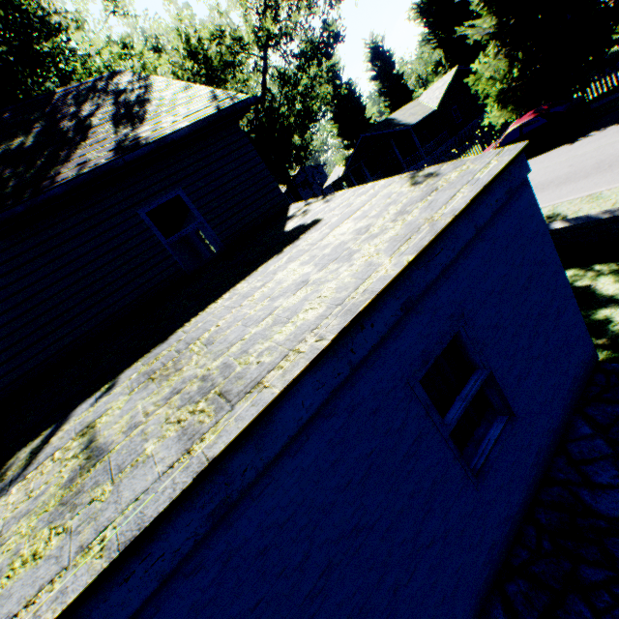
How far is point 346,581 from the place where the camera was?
2.43 meters

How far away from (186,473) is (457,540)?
112 inches

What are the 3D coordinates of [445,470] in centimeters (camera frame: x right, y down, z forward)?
(132, 157, 301)

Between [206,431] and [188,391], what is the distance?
0.66m

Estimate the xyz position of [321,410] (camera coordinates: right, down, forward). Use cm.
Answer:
(9, 77, 236)

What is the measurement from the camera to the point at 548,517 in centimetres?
352

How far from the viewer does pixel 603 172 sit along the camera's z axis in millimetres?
9539

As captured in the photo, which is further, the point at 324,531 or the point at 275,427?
the point at 324,531

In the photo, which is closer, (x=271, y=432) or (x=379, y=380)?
(x=271, y=432)

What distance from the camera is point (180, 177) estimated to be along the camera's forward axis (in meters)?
6.61

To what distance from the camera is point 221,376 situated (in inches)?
100

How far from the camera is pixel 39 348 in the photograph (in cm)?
542

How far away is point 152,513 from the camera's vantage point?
1.70 metres

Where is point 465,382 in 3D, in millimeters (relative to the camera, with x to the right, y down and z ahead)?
(1861, 870, 3688)

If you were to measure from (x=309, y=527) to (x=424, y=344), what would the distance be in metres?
1.79

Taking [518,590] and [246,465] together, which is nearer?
[246,465]

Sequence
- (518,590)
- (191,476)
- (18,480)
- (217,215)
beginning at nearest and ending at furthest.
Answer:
(191,476) → (18,480) → (518,590) → (217,215)

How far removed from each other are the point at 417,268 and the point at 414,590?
9.49 ft

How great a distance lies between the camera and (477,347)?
329 centimetres

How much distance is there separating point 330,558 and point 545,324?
373 cm

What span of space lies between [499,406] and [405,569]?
2.00 m

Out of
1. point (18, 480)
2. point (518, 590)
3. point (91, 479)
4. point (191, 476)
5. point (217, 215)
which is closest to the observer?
point (191, 476)

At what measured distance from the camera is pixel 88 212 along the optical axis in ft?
19.1
